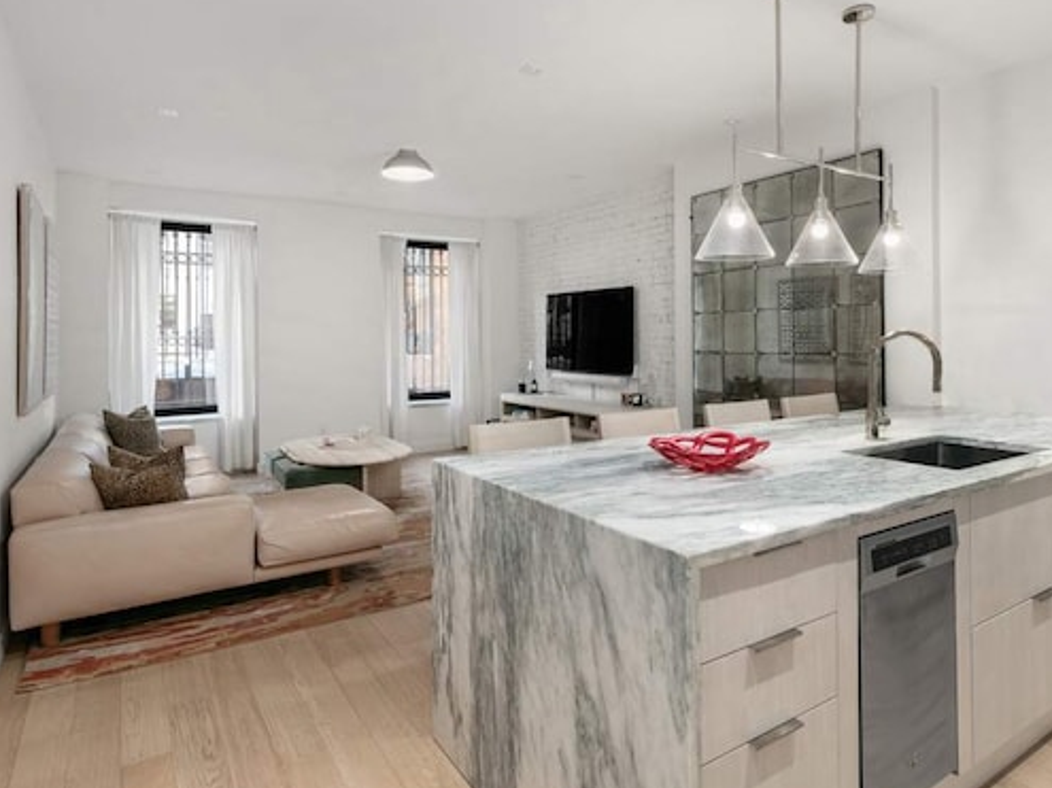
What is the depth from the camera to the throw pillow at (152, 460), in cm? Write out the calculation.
Opposite edges: (108, 459), (185, 460)
True span across the view ≈ 36.8 cm
Span in the image = sqrt((185 - 108)^2 + (460 - 459)^2) = 77 px
Focal length ≈ 670 px
Depth = focal length * true span / span in the image = 670 * 36.8 / 77 = 320.2 cm
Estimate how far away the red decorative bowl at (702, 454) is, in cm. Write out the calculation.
Opposite edges: (651, 449), (770, 442)
True span across the view ≈ 34.9 cm
Span in the image = sqrt((770 - 651)^2 + (449 - 442)^2) = 119 px
Depth = focal length * true span / span in the image = 670 * 34.9 / 119 = 196.5 cm
